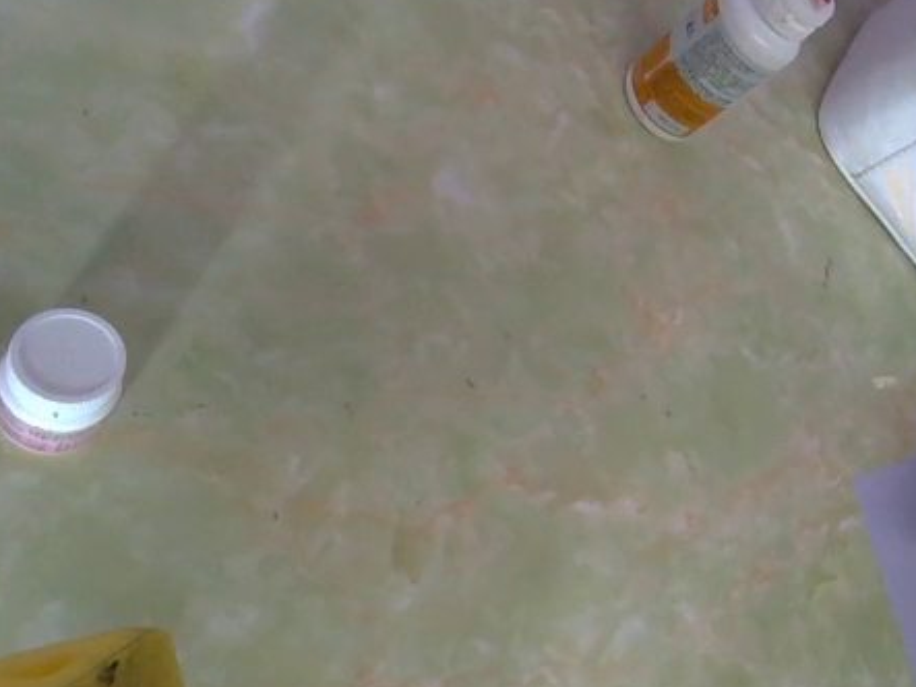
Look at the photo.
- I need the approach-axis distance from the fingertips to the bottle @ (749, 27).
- Only counting the approach direction, the bottle @ (749, 27) is forward of the fingertip plane by 34.1 cm.
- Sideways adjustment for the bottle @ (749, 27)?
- The side offset from the fingertips to the bottle @ (749, 27) works out to 7.5 cm right.
